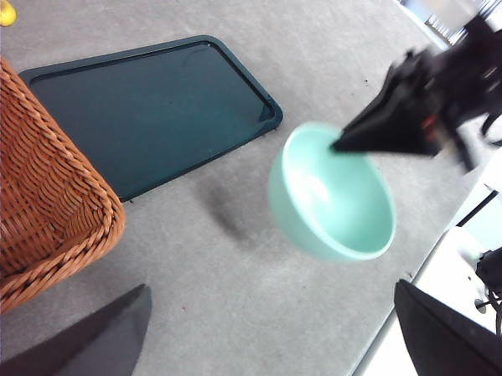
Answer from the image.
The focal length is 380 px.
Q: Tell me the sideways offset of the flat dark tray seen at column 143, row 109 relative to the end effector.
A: Left by 14.2cm
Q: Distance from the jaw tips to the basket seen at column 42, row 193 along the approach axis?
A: About 17.5cm
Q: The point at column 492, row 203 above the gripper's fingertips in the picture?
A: Yes
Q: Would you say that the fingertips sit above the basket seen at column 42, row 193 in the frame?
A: No
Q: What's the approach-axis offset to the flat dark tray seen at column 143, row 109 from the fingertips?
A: About 31.5cm
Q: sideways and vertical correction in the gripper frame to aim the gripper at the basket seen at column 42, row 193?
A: Left by 18.1cm / down by 2.7cm
